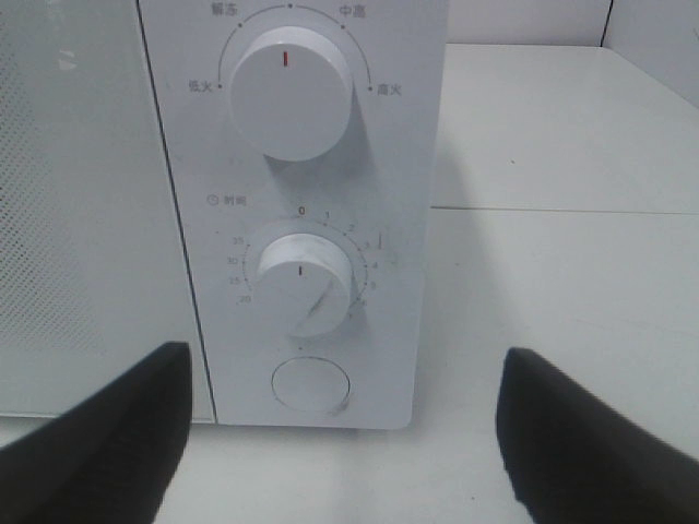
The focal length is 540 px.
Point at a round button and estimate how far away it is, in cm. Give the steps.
Location: (312, 385)
Edge pixels: (272, 385), (348, 385)
Apparent span = 348 − 272 = 76 px
Actual span ≈ 3.5 cm
Distance = focal length × actual span ÷ apparent span = 540 × 3.5 ÷ 76 = 24.9 cm
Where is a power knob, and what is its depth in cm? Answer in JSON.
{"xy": [288, 93], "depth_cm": 16.0}
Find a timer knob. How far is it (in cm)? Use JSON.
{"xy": [304, 282], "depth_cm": 19.6}
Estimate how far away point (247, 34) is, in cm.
16.7
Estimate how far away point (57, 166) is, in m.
0.194
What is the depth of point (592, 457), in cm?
8.9
